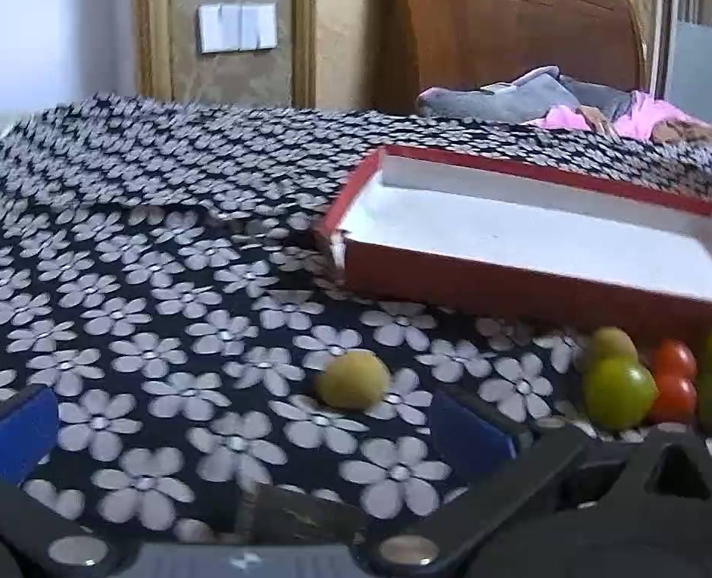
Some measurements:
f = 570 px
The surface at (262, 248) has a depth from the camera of 14 inches.
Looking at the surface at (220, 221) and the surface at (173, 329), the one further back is the surface at (220, 221).
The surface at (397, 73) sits 51 inches from the camera.
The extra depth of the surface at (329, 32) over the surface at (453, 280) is 36 inches.
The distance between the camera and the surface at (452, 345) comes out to 11 inches.
